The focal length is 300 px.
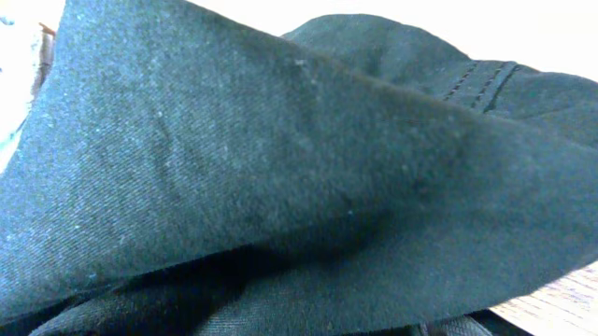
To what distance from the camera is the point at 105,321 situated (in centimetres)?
6.0

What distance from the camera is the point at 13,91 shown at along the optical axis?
0.318m

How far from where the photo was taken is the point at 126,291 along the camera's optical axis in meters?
0.065

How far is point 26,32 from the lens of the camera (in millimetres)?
315

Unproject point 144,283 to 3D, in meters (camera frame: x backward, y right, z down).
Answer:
(-0.066, -0.033, 0.025)

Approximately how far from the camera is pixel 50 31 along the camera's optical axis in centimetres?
33.3

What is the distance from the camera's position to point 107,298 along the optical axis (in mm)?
63

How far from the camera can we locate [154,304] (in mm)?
64

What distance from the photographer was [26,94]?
0.318m

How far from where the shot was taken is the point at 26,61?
0.317 meters

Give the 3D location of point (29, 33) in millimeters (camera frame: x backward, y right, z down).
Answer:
(-315, -280, -141)
